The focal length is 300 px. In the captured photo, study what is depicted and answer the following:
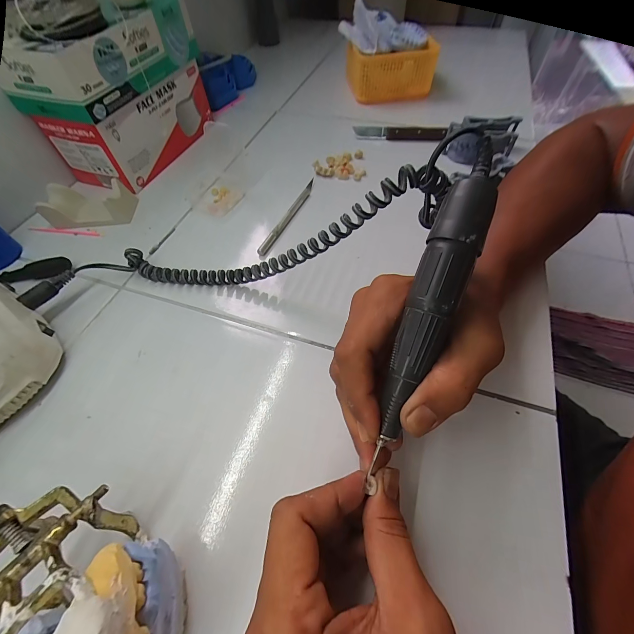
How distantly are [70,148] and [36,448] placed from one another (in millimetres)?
336

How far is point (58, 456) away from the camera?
0.221 metres

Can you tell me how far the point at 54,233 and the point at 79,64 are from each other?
0.177 metres

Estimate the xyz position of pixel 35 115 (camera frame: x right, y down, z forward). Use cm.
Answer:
(-30.8, -22.1, 32.9)

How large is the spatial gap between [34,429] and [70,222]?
0.791 feet

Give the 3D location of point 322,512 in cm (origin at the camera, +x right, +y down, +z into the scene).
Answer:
(0.3, 9.5, 14.6)

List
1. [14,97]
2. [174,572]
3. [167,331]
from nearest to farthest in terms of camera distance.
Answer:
1. [174,572]
2. [167,331]
3. [14,97]

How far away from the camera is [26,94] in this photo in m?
0.307

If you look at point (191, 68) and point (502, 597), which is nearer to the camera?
point (502, 597)

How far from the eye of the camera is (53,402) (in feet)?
0.805

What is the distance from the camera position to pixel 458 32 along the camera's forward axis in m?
0.591

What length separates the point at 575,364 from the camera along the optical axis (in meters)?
1.013

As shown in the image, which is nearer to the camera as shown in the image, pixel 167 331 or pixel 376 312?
pixel 376 312

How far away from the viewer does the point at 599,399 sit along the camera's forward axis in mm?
961

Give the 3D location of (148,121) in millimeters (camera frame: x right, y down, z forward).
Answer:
(-208, -241, 372)

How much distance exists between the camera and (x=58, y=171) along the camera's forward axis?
0.402m

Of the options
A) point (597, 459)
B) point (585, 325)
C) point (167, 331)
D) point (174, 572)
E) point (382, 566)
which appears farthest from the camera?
point (585, 325)

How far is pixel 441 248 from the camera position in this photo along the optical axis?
0.158 m

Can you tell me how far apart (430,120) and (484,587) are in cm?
71.4

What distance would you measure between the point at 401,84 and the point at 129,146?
0.486 metres

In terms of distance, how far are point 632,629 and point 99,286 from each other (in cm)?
53.0

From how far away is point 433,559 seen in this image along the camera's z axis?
18.2 cm

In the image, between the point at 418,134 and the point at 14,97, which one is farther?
the point at 418,134
